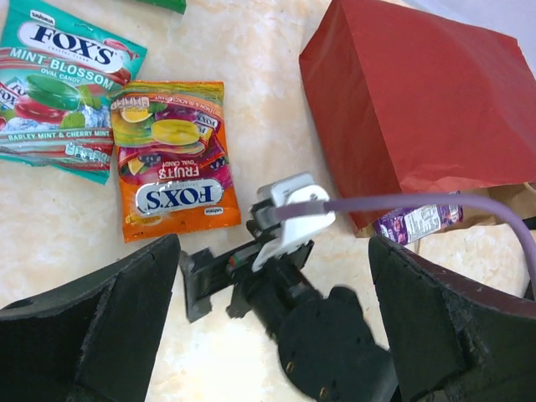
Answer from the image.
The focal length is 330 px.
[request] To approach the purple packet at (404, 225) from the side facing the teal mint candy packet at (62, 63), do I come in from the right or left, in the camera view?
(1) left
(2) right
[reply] (1) left
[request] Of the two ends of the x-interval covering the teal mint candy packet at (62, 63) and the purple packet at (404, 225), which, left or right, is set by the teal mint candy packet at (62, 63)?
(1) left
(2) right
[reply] (1) left
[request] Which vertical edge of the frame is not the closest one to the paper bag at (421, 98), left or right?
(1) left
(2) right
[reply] (1) left
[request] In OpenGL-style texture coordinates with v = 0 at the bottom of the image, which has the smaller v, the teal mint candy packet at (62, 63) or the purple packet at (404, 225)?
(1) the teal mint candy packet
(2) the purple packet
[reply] (2) the purple packet
